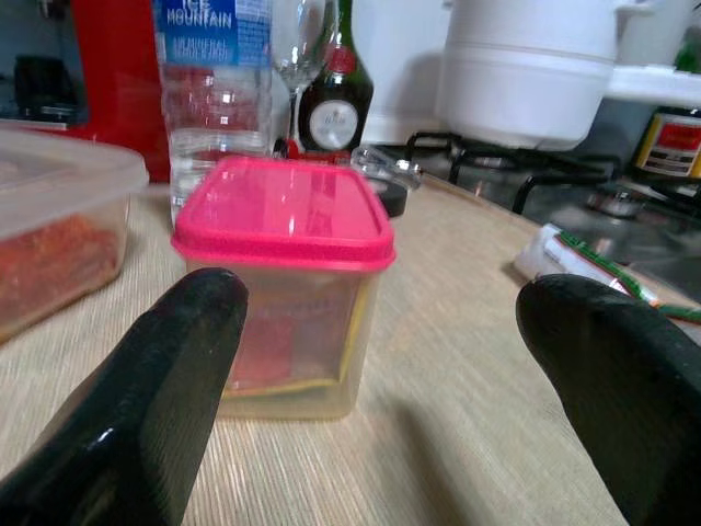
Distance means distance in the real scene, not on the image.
How far would I have to move to get from the spot at pixel <193, 112> to the spot at pixel <586, 385> in a straight line?
approximately 22.6 centimeters
depth check: the spot at pixel <414, 488> vs the spot at pixel <440, 401>, which is farther
the spot at pixel <440, 401>
In three-dimensional space, how far apart are the spot at pixel <414, 488> and the spot at pixel <440, 401>?
approximately 4.0 centimeters
